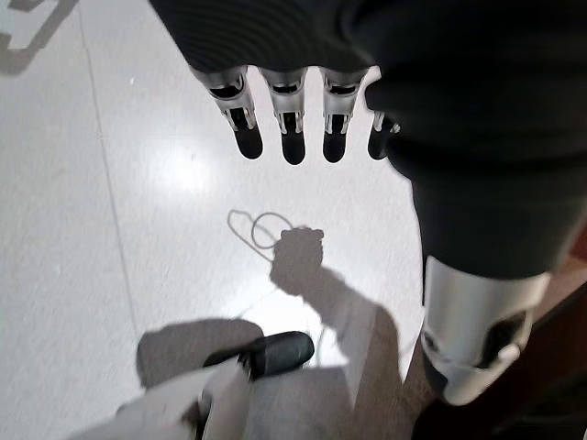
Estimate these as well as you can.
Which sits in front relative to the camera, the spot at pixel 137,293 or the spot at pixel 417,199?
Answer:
the spot at pixel 417,199
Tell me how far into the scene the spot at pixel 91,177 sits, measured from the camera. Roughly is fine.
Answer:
560 mm
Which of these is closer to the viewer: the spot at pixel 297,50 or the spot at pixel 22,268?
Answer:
the spot at pixel 297,50
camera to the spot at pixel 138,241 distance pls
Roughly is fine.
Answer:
541 mm
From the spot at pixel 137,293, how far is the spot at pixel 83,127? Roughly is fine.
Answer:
356 mm
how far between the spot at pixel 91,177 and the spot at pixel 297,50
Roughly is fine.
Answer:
633 mm
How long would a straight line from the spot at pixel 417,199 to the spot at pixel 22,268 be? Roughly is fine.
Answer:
694 mm
